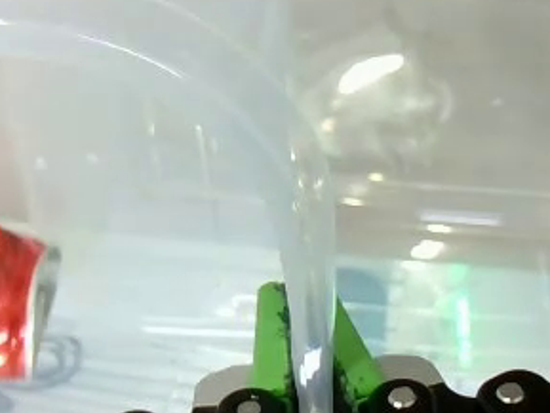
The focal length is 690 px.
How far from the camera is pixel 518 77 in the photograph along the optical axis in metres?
0.337

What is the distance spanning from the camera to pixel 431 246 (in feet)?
1.309

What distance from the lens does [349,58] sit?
34.5 cm

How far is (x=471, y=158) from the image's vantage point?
369 millimetres

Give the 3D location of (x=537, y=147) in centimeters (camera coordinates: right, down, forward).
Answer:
(14.4, -3.1, 35.9)

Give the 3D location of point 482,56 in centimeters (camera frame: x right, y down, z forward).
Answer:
(10.5, -7.5, 33.4)

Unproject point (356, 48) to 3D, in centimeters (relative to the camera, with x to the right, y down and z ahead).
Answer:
(4.1, -7.9, 34.1)

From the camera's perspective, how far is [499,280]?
1.248 feet

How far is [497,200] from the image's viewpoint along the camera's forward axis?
0.383 m

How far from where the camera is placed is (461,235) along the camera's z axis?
398 mm

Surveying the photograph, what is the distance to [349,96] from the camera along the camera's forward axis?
0.357 meters

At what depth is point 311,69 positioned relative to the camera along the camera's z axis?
35.1 centimetres
